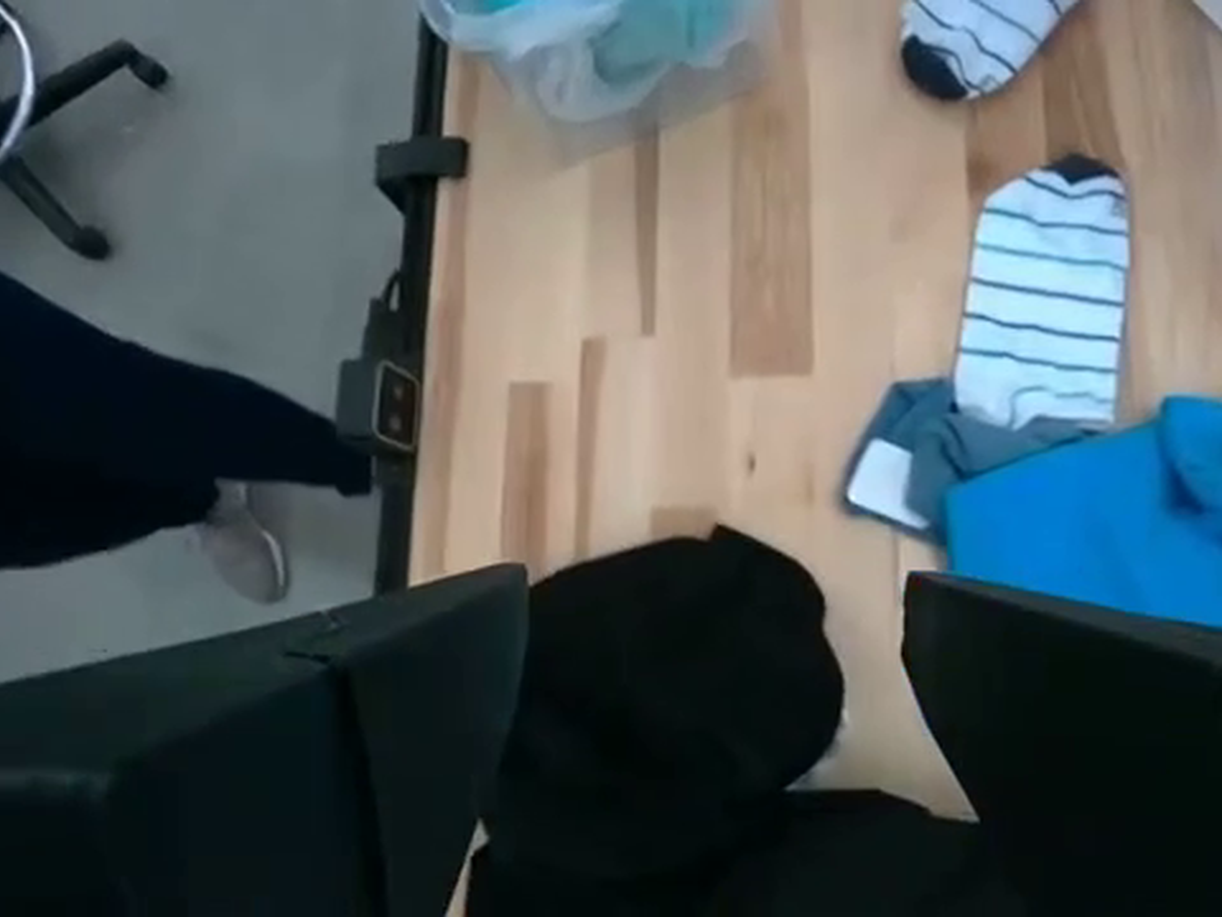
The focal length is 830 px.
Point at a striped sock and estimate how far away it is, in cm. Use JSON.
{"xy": [1039, 334], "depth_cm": 43.9}
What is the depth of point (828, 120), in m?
0.491
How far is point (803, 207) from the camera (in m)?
0.484
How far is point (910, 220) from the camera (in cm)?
47.1
